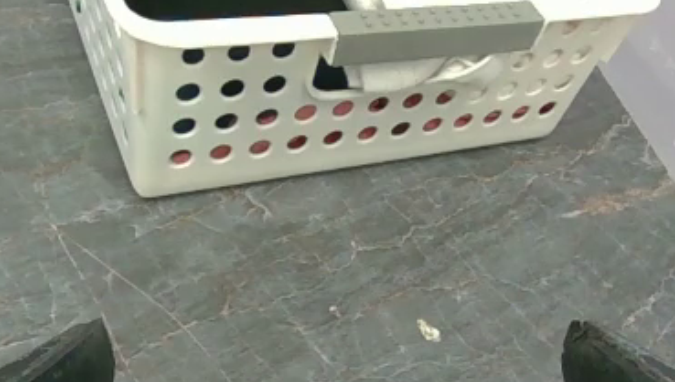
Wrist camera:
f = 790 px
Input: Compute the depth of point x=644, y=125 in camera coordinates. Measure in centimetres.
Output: 42.9
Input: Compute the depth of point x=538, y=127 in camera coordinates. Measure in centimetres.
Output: 35.2
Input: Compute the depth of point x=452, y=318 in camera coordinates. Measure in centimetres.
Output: 28.3
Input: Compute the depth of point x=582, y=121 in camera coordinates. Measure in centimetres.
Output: 38.2
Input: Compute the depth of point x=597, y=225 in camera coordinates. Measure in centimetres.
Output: 33.2
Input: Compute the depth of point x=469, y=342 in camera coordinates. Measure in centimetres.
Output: 27.7
